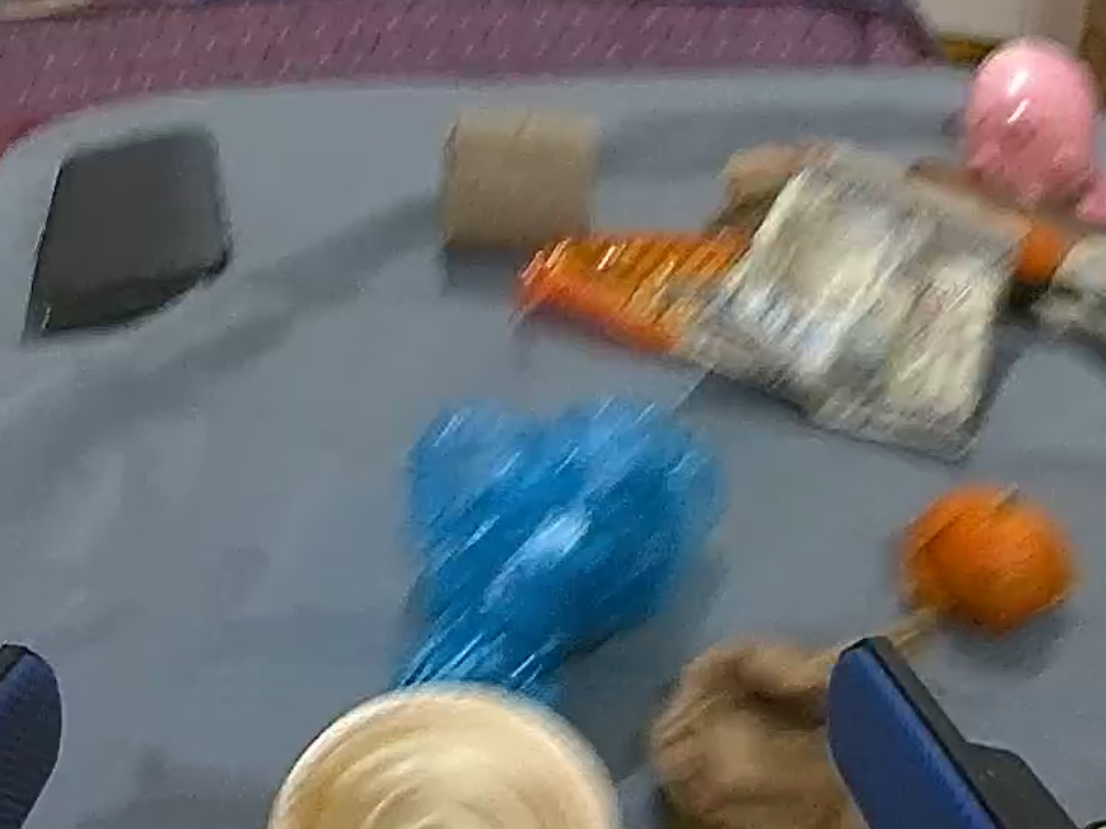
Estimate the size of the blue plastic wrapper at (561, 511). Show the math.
Physical span: about 6.6 cm
Edges: (552, 703), (566, 406)
Span in the image = sqrt((566 - 552)^2 + (703 - 406)^2) = 297 px
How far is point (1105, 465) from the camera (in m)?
0.24
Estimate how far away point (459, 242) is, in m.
0.35
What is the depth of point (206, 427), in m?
0.28
